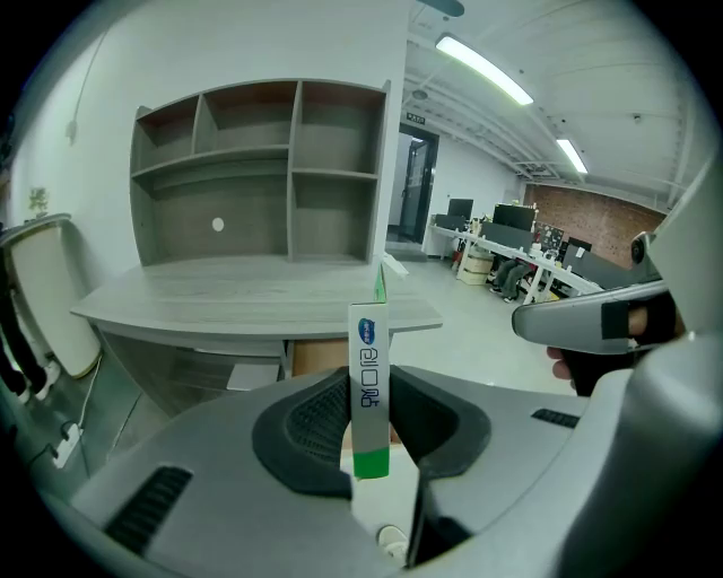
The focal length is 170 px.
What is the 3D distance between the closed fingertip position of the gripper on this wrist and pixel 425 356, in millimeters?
1174

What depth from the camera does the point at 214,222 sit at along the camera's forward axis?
0.48 m

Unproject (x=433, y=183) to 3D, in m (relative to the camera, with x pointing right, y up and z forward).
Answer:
(1.352, 1.990, 2.878)

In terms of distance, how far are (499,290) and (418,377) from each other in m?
3.01

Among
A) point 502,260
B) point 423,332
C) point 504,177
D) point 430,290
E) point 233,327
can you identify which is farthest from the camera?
point 504,177

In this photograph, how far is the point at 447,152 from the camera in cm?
263.5

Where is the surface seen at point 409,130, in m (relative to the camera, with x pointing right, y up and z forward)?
(0.850, 2.867, 2.432)

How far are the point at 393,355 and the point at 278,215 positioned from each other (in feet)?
3.41

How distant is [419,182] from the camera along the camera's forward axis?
3.07 m

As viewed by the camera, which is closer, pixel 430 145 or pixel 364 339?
pixel 364 339

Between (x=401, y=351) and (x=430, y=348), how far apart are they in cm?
24.2

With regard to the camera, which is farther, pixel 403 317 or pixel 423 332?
pixel 423 332

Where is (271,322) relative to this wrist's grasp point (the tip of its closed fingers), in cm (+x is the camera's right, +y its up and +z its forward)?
(-15.2, -0.4, 13.8)

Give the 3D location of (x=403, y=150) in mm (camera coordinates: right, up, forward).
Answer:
(925, 3090, 3236)

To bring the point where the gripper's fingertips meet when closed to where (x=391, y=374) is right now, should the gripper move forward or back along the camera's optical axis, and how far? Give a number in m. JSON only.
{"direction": "back", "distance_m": 0.019}

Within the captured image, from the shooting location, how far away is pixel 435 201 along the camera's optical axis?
9.965 ft

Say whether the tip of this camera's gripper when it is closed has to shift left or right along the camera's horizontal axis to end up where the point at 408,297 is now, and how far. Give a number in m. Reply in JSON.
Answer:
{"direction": "right", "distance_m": 0.093}

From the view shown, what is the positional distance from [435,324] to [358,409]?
9.54 inches

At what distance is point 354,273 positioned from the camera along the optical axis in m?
0.47

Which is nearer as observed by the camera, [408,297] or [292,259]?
[408,297]

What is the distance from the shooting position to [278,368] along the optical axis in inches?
23.69

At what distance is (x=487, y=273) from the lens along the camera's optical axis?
2.47m

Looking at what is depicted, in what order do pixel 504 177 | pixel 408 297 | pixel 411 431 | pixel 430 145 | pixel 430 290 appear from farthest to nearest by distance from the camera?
pixel 504 177 > pixel 430 145 > pixel 430 290 > pixel 408 297 > pixel 411 431

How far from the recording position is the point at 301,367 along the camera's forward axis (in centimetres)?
33.0

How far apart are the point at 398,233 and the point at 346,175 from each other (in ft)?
12.62

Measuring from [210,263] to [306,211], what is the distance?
365 millimetres

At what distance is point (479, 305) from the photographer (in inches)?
73.49
